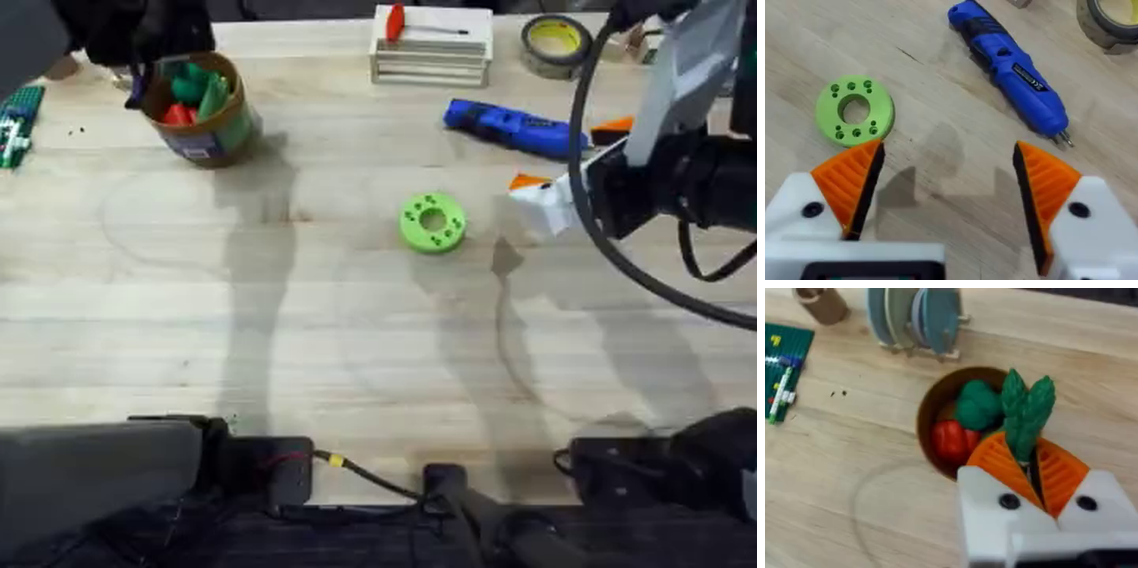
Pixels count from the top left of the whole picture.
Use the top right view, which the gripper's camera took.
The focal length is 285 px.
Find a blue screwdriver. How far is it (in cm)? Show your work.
Position in the image: (1010, 65)
Endpoints: (997, 87), (1031, 61)
Apparent size = √((1031 − 997)² + (87 − 61)²) = 43 px
Real size ≈ 5.0 cm
Distance from the camera = focal length × real size ÷ apparent size = 285 × 5.0 ÷ 43 = 33.1 cm
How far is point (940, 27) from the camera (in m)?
0.385
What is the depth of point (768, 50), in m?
0.360
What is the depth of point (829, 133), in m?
0.326
